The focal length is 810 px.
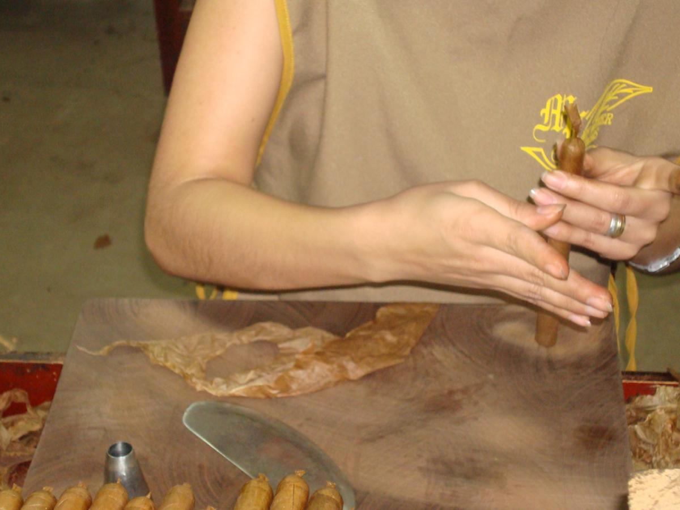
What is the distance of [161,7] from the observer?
2874 millimetres

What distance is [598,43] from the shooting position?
986 mm

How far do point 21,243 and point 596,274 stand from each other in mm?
2021

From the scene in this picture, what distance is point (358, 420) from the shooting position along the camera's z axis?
85 centimetres

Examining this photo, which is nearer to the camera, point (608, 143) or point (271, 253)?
point (271, 253)

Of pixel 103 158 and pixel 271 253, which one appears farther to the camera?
pixel 103 158

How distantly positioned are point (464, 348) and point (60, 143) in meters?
2.50

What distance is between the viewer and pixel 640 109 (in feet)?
3.50

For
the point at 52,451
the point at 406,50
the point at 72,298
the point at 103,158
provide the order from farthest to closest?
the point at 103,158 > the point at 72,298 > the point at 406,50 > the point at 52,451

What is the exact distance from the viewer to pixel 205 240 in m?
0.94

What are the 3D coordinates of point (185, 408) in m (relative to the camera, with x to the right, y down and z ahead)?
(-0.17, 0.17, 0.86)

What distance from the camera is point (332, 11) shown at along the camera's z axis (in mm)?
950

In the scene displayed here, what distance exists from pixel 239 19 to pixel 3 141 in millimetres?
2431

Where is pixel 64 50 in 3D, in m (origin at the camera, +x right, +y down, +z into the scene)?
(-1.25, -0.92, 3.62)

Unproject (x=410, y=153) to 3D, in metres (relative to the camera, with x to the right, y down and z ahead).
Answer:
(0.09, -0.13, 1.04)

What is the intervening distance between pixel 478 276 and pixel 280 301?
27 cm

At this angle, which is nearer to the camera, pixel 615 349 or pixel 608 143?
pixel 615 349

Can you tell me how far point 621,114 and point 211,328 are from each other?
0.60m

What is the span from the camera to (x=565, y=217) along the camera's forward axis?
2.67ft

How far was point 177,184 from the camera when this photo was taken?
3.15 feet

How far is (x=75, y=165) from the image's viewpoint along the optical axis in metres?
2.94

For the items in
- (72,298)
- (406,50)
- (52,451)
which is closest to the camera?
(52,451)

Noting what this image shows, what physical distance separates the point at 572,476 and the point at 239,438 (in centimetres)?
33
